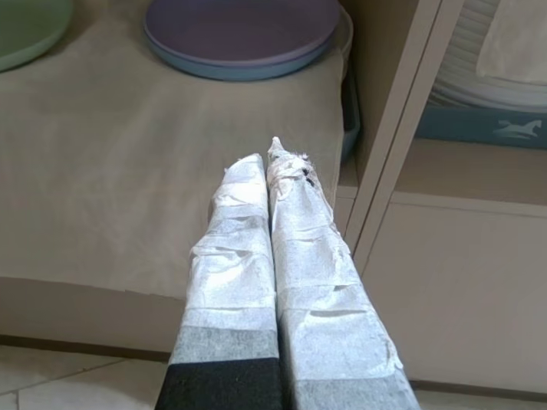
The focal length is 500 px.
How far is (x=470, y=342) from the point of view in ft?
2.203

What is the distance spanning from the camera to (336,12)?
1.571 ft

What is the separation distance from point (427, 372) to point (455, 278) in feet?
0.769

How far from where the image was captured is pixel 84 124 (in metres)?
0.443

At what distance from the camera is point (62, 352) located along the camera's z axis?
75.1cm

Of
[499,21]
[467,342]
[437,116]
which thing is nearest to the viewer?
[499,21]

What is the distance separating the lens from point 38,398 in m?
0.703

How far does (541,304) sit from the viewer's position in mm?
604

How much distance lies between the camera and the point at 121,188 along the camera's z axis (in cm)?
46.7

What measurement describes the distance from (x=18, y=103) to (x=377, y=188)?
340 millimetres

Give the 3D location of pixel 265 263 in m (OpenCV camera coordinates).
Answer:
(-0.002, 0.011, 0.096)

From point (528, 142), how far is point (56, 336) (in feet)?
2.172

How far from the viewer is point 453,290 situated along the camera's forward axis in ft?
1.926

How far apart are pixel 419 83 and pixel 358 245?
0.651ft

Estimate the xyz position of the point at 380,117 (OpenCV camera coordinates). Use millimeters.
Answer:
(87, -72, 419)

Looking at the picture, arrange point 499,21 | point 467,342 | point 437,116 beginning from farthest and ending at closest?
point 467,342 → point 437,116 → point 499,21

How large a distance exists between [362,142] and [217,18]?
0.205 metres

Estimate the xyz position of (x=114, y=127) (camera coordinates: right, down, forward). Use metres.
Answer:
(-0.146, -0.071, 0.445)

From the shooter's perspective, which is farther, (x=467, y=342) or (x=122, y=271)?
(x=467, y=342)

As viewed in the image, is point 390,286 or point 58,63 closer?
point 58,63

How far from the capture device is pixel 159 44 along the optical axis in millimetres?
447

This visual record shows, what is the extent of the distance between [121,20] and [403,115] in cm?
30.3

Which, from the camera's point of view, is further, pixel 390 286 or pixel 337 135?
pixel 390 286
